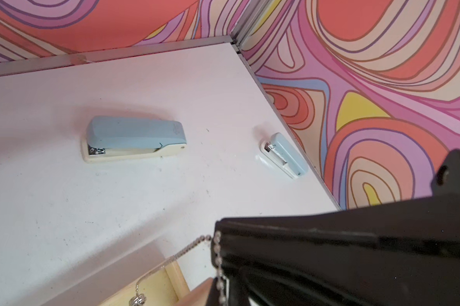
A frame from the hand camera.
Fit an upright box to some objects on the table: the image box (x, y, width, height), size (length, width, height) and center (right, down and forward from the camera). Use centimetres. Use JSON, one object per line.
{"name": "blue stapler", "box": [81, 116, 105, 46], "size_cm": [14.1, 3.9, 6.4], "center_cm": [-13.9, -1.7, 38.6]}
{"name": "blue stapler", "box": [260, 133, 48, 45], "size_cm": [10.2, 2.9, 4.7], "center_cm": [11.5, 0.6, 54.9]}

